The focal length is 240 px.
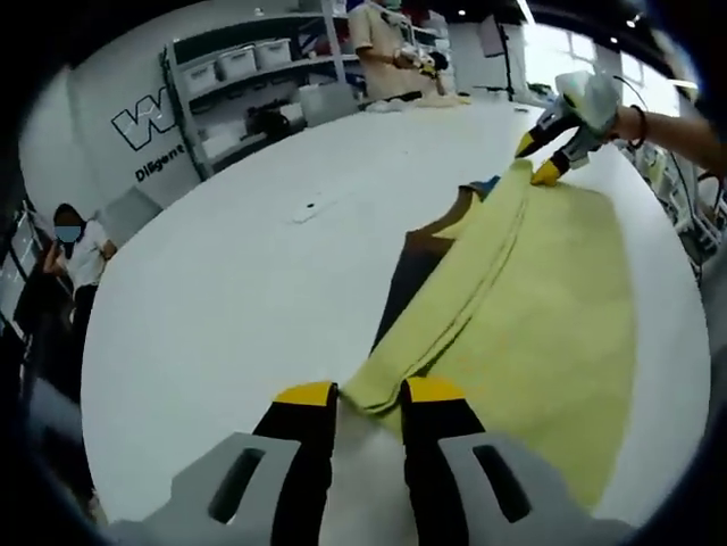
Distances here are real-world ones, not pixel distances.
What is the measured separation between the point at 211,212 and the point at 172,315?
0.257 m

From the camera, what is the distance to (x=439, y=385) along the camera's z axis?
98 mm

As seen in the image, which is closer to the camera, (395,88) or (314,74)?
(395,88)

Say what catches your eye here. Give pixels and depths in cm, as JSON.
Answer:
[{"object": "white table", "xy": [250, 273], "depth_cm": 22.4}]

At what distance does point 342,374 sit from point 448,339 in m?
0.067

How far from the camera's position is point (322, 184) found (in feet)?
1.138

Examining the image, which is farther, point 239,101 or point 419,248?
point 239,101

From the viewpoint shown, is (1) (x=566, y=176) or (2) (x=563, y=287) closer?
(2) (x=563, y=287)

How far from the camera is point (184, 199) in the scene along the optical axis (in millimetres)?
535

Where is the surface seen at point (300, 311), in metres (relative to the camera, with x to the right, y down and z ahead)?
(-0.054, 0.030, 0.180)

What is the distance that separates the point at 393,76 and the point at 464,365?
1.475 metres

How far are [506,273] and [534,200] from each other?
14.4 cm

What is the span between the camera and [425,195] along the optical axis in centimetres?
27.6

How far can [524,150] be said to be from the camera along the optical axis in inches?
10.33

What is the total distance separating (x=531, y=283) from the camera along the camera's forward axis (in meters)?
0.150

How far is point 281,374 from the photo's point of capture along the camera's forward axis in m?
0.143

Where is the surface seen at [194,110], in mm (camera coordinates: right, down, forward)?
(-1623, -1502, 1403)

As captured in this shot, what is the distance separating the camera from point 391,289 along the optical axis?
17.8cm
